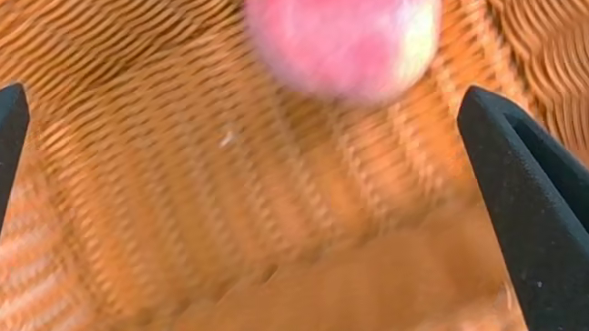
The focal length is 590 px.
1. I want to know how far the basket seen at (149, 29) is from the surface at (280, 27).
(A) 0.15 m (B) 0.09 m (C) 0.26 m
(B)
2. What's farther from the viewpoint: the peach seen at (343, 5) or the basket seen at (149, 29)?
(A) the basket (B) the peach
(A)
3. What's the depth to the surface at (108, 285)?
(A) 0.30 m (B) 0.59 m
(A)
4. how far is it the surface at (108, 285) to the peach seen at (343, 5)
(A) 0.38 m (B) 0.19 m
(B)
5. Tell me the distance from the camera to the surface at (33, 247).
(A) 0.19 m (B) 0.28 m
(B)
